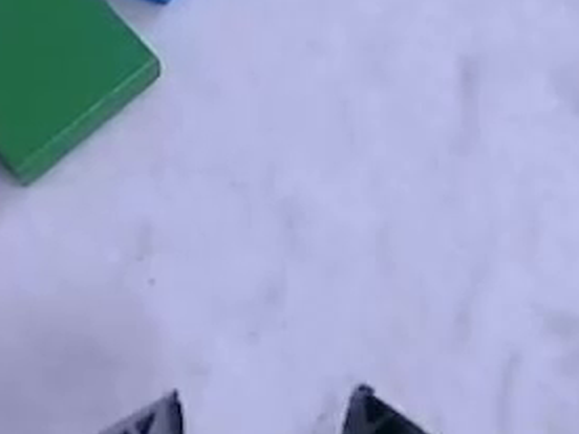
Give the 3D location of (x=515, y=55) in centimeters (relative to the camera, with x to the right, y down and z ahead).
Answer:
(4.5, -3.3, 19.7)

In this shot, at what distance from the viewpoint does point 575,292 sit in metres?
0.18

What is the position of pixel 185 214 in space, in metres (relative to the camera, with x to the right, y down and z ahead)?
(-0.020, 0.000, 0.184)

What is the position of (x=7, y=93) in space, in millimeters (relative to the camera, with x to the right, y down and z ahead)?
(-54, -24, 180)

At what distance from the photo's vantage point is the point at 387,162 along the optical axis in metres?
0.19

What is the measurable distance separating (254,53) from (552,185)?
6.5cm

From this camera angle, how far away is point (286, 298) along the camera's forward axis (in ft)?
0.59

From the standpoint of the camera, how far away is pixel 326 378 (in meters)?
0.18

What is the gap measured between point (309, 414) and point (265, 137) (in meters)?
0.06

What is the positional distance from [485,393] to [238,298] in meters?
0.05

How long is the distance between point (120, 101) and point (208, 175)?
22 millimetres

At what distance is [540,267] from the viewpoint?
0.608 ft

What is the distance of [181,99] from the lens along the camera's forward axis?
0.624ft

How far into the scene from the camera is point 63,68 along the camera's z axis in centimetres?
18.2

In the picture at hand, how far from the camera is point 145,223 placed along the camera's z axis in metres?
0.18

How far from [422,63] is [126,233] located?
69mm

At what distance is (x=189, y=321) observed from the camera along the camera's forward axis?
0.18m

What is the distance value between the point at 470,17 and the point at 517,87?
0.02 m
